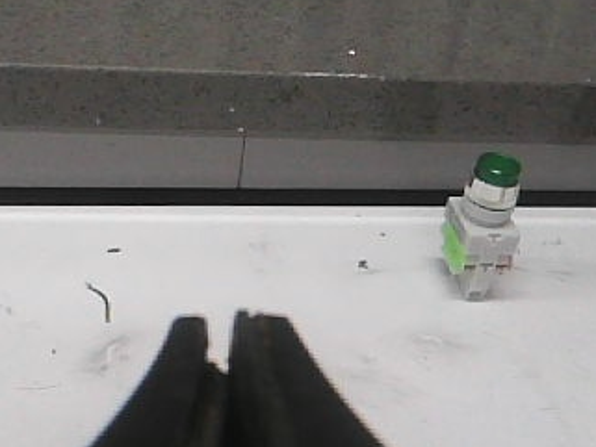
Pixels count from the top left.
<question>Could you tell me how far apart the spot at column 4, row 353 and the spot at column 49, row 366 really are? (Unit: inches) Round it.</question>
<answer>1 in</answer>
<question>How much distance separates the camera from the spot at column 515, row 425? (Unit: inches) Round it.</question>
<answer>18 in</answer>
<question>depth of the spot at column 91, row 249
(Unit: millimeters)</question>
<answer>520 mm</answer>
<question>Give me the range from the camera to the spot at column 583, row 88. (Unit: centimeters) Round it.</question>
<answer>56 cm</answer>
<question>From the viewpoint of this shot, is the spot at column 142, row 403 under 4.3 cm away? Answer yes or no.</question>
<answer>no</answer>
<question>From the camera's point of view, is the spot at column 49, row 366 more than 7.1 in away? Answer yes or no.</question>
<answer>yes</answer>
